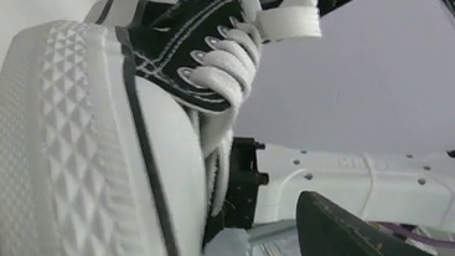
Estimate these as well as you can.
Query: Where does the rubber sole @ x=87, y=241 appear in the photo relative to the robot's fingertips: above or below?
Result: The rubber sole @ x=87, y=241 appears below the robot's fingertips in the photo.
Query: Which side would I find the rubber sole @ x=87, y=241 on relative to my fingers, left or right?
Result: Left, judging by the image.
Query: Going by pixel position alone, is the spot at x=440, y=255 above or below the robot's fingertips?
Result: In the image, the spot at x=440, y=255 is below the robot's fingertips.
